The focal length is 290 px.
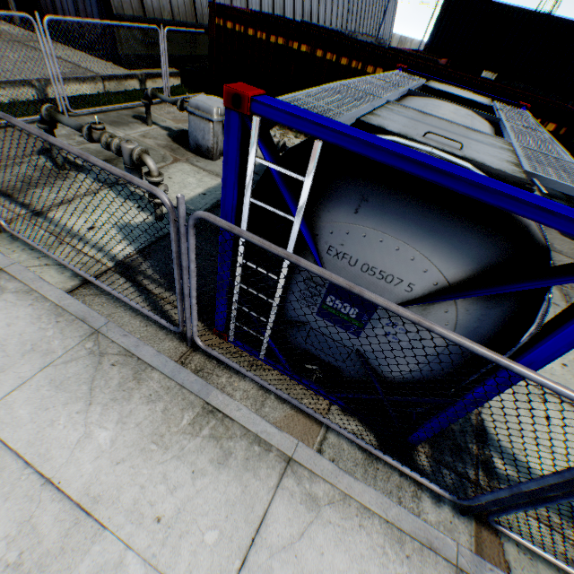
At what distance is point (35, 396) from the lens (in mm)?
3113

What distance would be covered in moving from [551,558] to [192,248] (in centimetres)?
468

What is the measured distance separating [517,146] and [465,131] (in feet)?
1.80

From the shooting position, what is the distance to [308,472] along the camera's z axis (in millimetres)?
3133

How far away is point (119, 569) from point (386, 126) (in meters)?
4.25

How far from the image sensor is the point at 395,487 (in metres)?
3.20

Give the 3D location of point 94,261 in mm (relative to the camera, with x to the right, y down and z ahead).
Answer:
(-3100, -412, 4625)

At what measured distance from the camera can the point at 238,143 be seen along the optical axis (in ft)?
7.42

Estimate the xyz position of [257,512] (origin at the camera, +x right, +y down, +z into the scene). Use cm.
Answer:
(-28, 220, 280)

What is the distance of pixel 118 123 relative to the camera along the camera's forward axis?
28.2 ft

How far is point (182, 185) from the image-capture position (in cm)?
684

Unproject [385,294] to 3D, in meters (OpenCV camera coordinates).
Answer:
(0.84, 0.06, 2.44)

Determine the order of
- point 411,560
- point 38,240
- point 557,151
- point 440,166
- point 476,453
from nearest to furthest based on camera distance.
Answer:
point 440,166 → point 411,560 → point 557,151 → point 476,453 → point 38,240

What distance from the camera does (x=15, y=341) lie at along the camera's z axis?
3486mm

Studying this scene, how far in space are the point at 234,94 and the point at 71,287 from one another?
3767mm

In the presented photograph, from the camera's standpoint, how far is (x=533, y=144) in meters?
3.17

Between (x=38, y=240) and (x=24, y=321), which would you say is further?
(x=38, y=240)

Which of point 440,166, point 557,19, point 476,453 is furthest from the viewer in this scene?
point 557,19

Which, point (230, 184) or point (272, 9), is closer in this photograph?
point (230, 184)

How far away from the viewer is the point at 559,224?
163cm

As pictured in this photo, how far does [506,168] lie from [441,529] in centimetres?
354

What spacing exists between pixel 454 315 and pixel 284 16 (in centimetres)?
2396

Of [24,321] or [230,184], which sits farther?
[24,321]
